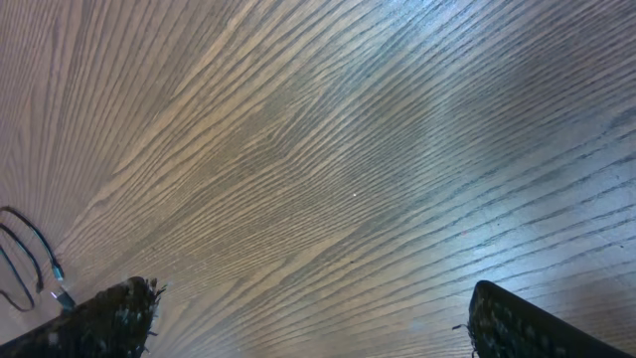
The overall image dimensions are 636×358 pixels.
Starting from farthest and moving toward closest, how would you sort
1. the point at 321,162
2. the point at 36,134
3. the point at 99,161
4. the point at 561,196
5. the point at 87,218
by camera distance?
the point at 87,218, the point at 36,134, the point at 99,161, the point at 321,162, the point at 561,196

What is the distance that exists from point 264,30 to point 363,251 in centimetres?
16.8

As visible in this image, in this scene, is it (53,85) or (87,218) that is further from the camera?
(87,218)

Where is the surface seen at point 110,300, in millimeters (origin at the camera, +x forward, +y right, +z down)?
(75, -48, 29)

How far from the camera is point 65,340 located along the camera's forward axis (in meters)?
0.061

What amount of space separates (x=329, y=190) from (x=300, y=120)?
0.175ft

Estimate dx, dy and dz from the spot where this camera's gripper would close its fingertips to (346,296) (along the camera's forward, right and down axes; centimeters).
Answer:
(17.5, 2.6, 6.5)

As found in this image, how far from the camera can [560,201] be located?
0.173 m

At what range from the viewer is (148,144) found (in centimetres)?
29.5

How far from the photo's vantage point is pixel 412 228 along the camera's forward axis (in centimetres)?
21.7

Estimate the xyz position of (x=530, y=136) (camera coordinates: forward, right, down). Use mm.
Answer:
(167, 112, -21)

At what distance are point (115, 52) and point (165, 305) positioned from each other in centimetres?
30.8

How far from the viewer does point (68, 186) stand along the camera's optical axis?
15.34 inches

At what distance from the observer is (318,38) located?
0.191 meters

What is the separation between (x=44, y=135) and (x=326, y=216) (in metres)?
0.349

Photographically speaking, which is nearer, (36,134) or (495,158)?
(495,158)

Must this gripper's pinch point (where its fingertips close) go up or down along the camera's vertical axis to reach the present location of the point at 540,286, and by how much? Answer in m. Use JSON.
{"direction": "down", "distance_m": 0.032}

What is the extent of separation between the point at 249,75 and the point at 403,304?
205 millimetres

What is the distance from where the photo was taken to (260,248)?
0.950 feet

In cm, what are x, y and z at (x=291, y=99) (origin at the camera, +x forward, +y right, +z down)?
(21.5, -1.6, -5.2)

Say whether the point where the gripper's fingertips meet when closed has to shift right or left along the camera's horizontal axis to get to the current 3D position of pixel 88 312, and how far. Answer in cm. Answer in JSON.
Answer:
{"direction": "left", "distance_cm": 4.8}

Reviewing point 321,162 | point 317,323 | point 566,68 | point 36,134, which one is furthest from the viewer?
point 36,134

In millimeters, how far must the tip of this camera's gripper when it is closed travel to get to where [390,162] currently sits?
128

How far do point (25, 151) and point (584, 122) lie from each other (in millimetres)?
549

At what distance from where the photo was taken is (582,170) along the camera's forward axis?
16.3 centimetres

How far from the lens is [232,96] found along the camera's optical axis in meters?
0.234
